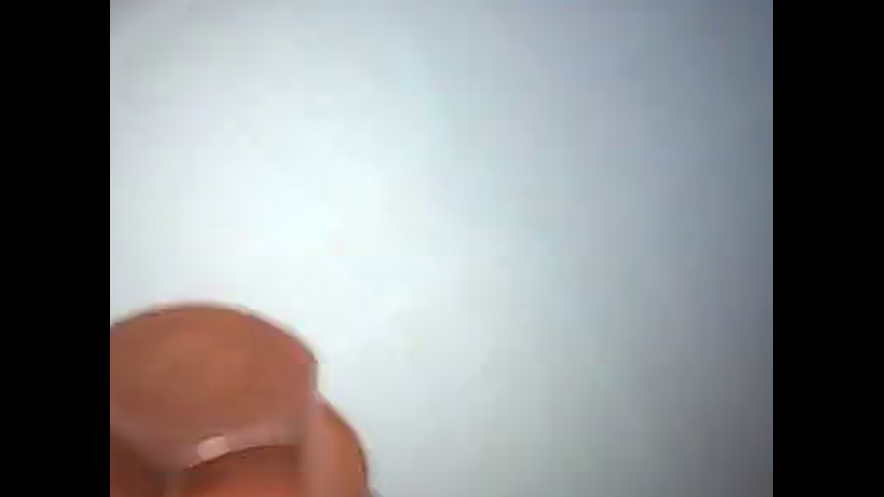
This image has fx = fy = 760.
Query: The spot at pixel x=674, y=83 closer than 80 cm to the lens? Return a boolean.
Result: true
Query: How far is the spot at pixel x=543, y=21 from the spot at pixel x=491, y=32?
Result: The distance of the spot at pixel x=543, y=21 from the spot at pixel x=491, y=32 is about 2.2 cm.
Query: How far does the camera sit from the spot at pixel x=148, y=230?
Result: Along the camera's viewing axis, the spot at pixel x=148, y=230 is 29.0 cm out.
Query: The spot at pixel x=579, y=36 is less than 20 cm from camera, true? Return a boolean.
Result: false
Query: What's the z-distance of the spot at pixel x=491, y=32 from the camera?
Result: The depth of the spot at pixel x=491, y=32 is 31.5 cm.
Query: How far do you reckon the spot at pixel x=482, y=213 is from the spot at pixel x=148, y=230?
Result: The spot at pixel x=482, y=213 and the spot at pixel x=148, y=230 are 13.3 cm apart.
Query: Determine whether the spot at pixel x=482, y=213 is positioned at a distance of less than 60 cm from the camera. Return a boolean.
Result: true
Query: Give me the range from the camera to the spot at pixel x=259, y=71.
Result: The depth of the spot at pixel x=259, y=71 is 29.6 cm.
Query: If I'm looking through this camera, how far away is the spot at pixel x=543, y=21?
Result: The estimated depth of the spot at pixel x=543, y=21 from the camera is 31.9 cm.
